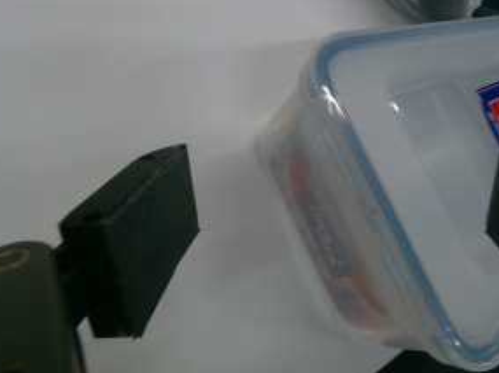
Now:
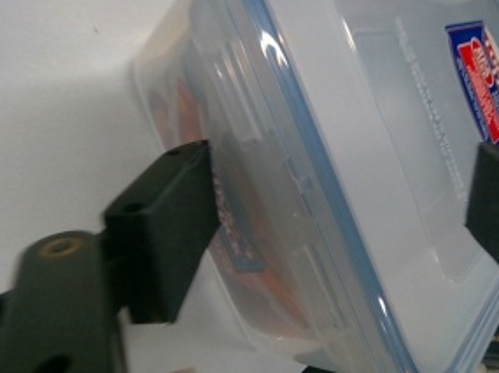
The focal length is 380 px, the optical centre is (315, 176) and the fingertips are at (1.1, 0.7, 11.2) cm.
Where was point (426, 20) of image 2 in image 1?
[459, 89]
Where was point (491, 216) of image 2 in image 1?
out of view
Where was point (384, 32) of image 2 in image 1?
[423, 106]
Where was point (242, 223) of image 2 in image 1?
[336, 241]
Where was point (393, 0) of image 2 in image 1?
[430, 82]
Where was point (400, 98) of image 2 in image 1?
[437, 151]
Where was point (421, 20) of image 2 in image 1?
[454, 90]
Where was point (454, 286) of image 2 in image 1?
[489, 278]
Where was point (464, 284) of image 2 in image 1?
out of view
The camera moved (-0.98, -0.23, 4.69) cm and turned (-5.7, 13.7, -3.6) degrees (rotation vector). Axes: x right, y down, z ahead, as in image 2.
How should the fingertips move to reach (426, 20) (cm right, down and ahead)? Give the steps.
Match in image 1: (459, 89)
Lens distortion: small
Without the rotation = (459, 89) rotated by (5.7, -13.7, 3.6) degrees = (370, 61)
Parallax in x = 370 − 426 = -56 px
Pixels from centre = 370 − 315 = 55 px
Depth = (focal length × move right − pixels from centre × move ahead) ÷ parallax = (380 × (-0.98) − 55 × 4.69) ÷ (-56) = (-372.4 − 257.95) ÷ (-56) = -630.35 ÷ (-56) = 11.3 cm
Right of the camera = (x − centre x) × depth ÷ focal length = (426 − 315) × 11.3 ÷ 380 = 3.3 cm
Down from the camera = (y − centre y) × depth ÷ focal length = (20 − 176) × 11.3 ÷ 380 = -4.6 cm
From the fingertips = (right, down, depth) − fingertips = (3.3, -4.6, 11.3) − (1.1, 0.7, 11.2) = (2.2, -5.3, 0.1) cm
Is that point where the fingertips would close? no
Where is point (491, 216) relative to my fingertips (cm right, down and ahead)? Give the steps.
Match in image 1: out of view, so can't triangulate
Depth by eye ≈ 8.8 cm
Right of the camera = (x − centre x) × depth ÷ focal length = (491 − 315) × 8.8 ÷ 380 = 4.1 cm
Down from the camera = (y − centre y) × depth ÷ focal length = (216 − 176) × 8.8 ÷ 380 = 0.9 cm
From the fingertips = (right, down, depth) − fingertips = (4.1, 0.9, 8.8) − (1.1, 0.7, 11.2) = (3.0, 0.2, -2.4) cm
Is that point where the fingertips would close? maybe
